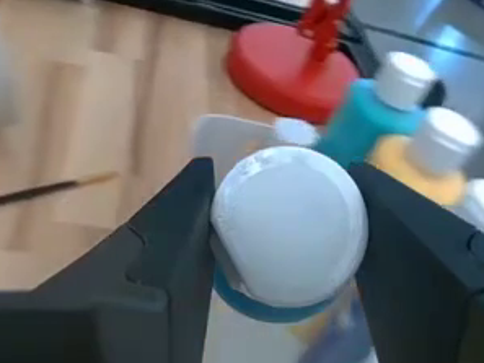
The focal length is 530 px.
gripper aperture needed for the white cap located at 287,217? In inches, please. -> 1.0 inches.
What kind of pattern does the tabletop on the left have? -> Wood grain planks
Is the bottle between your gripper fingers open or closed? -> Closed
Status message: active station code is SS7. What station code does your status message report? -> The active station code is SS7.
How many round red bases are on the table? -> One
